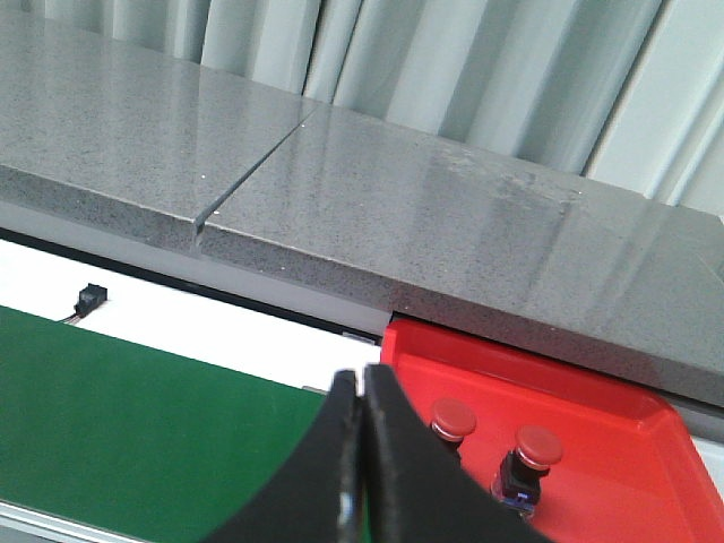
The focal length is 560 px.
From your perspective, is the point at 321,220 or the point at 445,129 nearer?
the point at 321,220

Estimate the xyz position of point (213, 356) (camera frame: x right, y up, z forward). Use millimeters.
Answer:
(-143, -97, 550)

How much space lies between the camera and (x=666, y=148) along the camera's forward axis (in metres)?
1.079

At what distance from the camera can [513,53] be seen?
1.082 metres

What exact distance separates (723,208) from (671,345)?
0.680m

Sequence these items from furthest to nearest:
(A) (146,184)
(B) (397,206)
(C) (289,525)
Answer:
1. (B) (397,206)
2. (A) (146,184)
3. (C) (289,525)

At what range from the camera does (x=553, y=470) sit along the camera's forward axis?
0.513m

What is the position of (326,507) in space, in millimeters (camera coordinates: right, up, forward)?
(-4, -30, 67)

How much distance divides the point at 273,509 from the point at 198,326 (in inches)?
21.30

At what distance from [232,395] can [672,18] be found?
1012 mm

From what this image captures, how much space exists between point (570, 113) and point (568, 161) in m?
0.094

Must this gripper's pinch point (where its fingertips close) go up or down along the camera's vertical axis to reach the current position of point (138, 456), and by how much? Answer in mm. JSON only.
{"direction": "down", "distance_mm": 92}

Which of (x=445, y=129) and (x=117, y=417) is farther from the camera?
(x=445, y=129)

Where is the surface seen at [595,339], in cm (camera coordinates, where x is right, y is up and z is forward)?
(23.8, -8.1, 56.2)

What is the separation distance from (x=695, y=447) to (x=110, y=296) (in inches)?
23.89

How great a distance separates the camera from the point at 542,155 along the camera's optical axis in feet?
3.795

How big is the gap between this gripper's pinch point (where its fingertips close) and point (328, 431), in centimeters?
3.2

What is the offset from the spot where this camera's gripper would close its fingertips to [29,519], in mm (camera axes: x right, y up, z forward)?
(-183, -111, 191)

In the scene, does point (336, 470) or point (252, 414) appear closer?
point (336, 470)

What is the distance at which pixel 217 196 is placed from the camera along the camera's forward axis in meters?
0.639

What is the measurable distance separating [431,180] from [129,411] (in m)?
0.602

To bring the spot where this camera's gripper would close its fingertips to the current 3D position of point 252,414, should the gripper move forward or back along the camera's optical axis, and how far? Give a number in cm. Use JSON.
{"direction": "forward", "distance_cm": 28.5}

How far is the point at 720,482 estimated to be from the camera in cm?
55.7

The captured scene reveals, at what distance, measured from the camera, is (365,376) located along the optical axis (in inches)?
4.27

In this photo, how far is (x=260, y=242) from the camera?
1.895 feet

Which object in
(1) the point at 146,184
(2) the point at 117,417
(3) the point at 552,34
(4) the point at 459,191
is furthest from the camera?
(3) the point at 552,34

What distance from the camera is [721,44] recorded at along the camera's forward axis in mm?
987
